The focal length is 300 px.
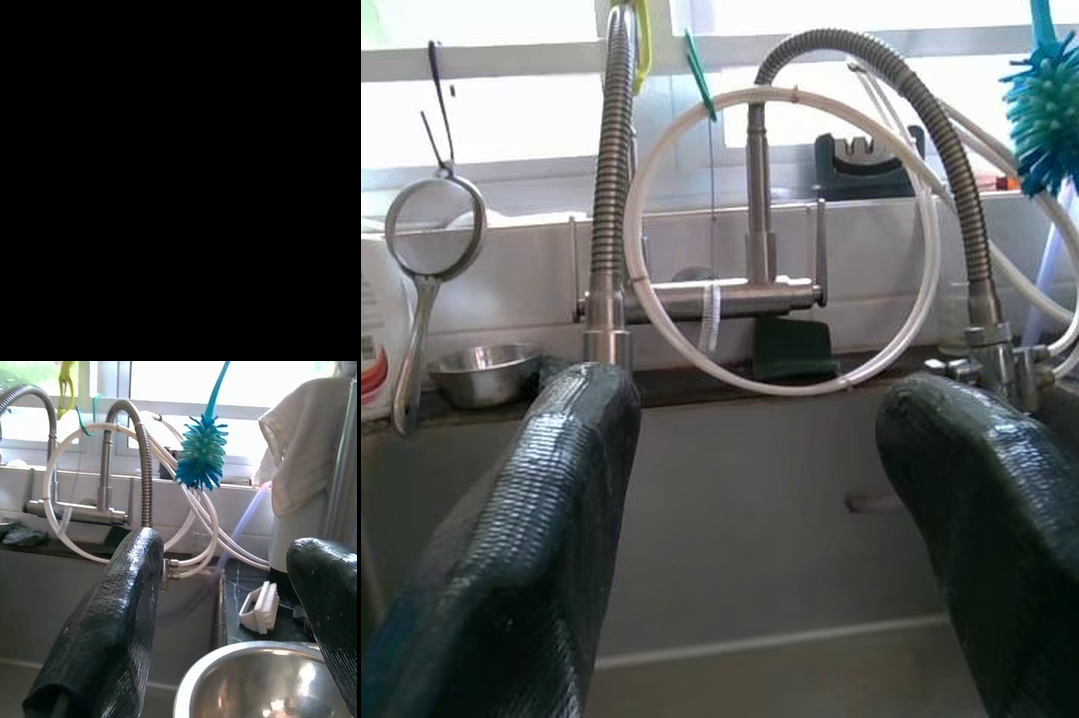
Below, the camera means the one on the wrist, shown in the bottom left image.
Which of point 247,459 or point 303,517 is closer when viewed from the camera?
point 303,517

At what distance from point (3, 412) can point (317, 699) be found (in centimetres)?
43.1

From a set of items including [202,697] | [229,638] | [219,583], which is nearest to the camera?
[202,697]

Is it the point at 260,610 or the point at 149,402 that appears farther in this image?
the point at 149,402

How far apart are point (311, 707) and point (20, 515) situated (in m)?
0.564

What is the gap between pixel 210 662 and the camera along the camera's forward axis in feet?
0.560

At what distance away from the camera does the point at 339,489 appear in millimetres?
263

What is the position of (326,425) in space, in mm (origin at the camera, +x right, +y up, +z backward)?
(162, 126, -324)

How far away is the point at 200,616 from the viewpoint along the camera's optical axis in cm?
47.8

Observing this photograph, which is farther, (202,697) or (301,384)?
(301,384)

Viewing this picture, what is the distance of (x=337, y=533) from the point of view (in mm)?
265

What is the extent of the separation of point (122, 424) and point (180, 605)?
30.0 centimetres

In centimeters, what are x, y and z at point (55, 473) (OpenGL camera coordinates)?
(-20.4, 11.0, -50.1)

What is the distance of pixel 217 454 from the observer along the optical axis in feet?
1.122

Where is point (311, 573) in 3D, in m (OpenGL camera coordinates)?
(0.037, -0.009, -0.083)

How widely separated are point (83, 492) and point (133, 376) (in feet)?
0.808

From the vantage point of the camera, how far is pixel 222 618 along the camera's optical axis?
318 millimetres

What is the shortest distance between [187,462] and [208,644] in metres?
0.291

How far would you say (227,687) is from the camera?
17.0 centimetres

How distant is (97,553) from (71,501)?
125mm

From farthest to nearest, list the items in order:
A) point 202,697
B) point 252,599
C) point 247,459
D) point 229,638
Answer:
point 247,459 > point 252,599 > point 229,638 > point 202,697

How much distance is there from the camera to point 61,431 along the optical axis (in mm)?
499

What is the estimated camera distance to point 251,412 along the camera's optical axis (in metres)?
0.501
